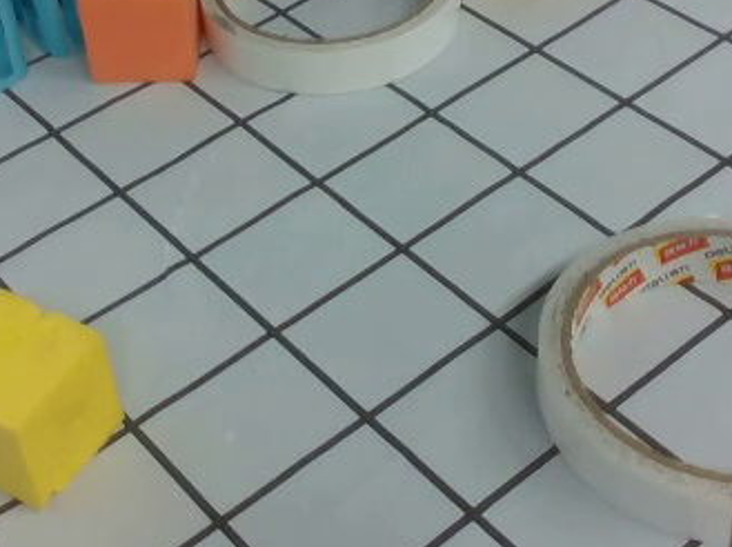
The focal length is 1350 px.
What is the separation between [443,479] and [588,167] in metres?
0.125

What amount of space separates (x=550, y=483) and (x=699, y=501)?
0.038 meters

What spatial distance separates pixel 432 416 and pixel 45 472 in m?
0.099

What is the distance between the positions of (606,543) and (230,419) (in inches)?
3.93

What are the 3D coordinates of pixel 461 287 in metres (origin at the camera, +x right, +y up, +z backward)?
(0.027, -0.004, -0.384)

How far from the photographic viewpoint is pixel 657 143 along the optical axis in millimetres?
423

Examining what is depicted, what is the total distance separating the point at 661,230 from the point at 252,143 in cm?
13.5

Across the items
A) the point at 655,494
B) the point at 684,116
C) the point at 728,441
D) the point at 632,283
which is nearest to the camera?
the point at 655,494

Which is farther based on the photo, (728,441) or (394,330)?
(394,330)

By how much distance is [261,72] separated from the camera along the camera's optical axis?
449 millimetres

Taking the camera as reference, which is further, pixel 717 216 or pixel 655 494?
pixel 717 216

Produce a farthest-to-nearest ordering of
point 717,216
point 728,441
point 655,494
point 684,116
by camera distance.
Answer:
1. point 684,116
2. point 717,216
3. point 728,441
4. point 655,494

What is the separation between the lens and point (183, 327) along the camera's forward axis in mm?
378

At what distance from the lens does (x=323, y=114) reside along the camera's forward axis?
44.1 centimetres

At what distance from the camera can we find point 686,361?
14.24 inches

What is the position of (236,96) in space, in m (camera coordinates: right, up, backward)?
(-0.043, 0.059, -0.450)

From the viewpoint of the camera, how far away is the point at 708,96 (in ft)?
1.439

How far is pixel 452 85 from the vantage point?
448 millimetres

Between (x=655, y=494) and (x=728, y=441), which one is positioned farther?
(x=728, y=441)

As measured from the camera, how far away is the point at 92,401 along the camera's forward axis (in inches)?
13.25

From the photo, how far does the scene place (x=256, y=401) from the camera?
35.8 centimetres

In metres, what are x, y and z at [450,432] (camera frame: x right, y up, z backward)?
(0.022, -0.041, -0.349)

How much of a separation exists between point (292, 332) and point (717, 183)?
137 millimetres
